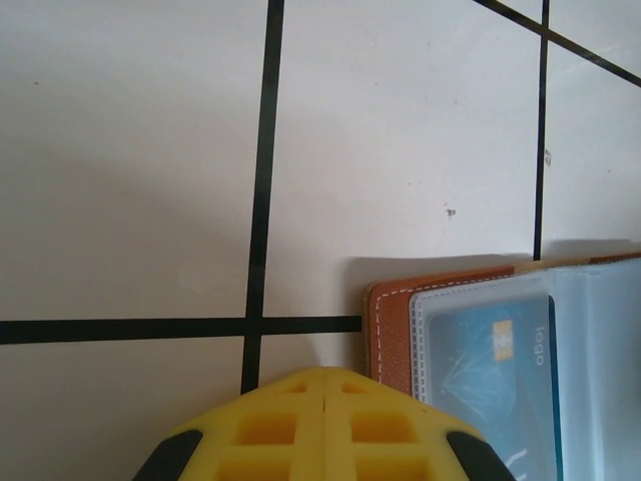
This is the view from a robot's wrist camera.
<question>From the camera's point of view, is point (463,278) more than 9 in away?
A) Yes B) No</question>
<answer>B</answer>
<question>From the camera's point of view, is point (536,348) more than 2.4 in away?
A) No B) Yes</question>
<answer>B</answer>
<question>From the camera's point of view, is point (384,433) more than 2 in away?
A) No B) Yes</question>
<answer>B</answer>
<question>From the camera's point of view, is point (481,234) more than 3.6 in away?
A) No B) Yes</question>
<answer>B</answer>
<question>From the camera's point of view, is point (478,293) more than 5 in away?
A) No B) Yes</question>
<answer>A</answer>
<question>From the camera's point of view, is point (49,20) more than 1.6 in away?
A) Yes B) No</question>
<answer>A</answer>
